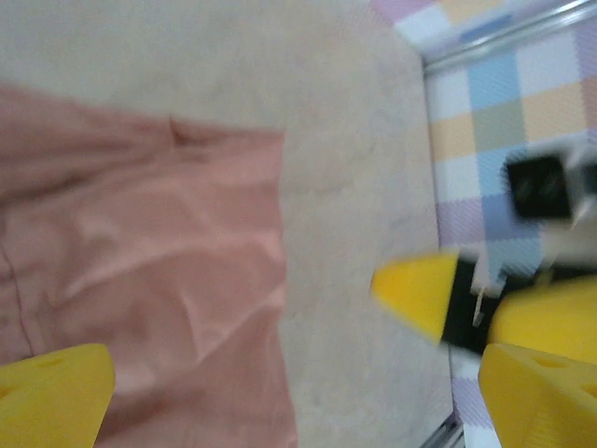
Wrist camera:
the spot at pixel (81, 169) distance to camera: 8.1 inches
measured depth of the spot at pixel (583, 226): 24.1 inches
nearer the camera, the spot at pixel (173, 38) or the spot at pixel (60, 161): The spot at pixel (60, 161)
